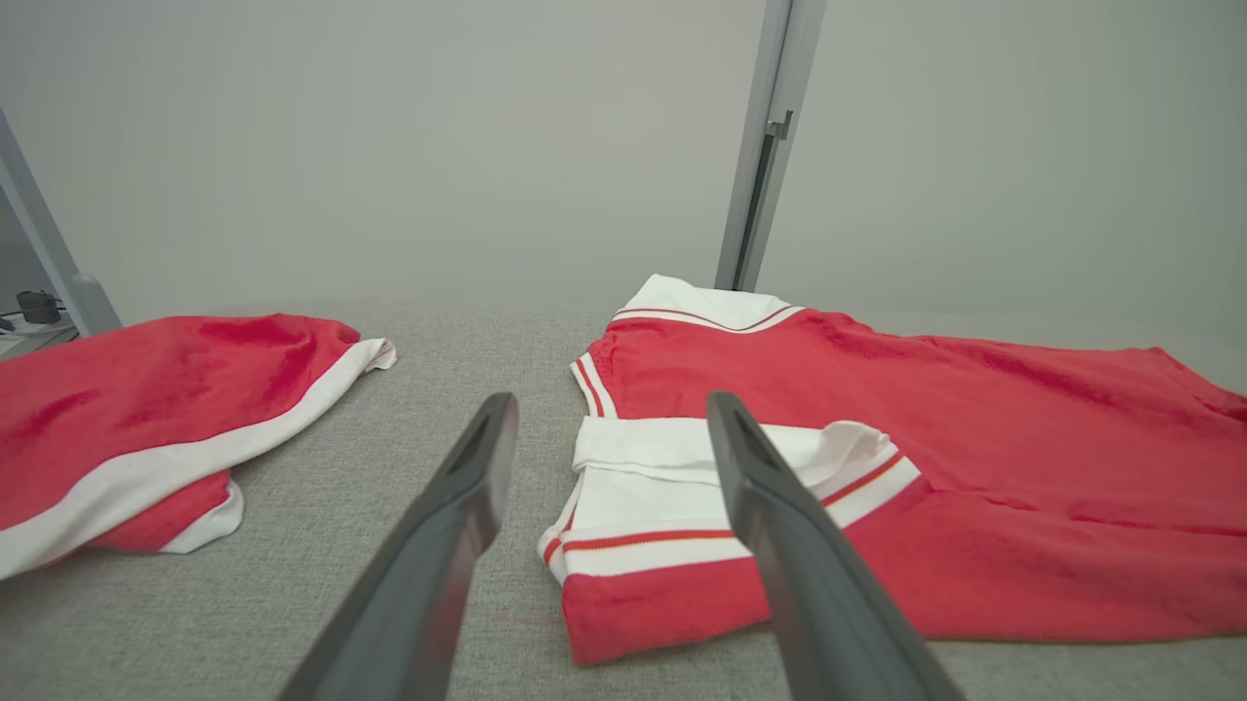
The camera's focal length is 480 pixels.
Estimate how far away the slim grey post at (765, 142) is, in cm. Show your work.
True size ≈ 6.5 cm
Endpoints: (742, 137), (790, 148)
Size in pixels = √((790 - 742)² + (148 - 137)²) = 49 px
Depth = focal length × true size / size in pixels = 480 × 6.5 / 49 = 63.7 cm
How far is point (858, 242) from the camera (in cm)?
71.0
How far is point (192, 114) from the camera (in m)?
0.579
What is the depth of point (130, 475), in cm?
18.1
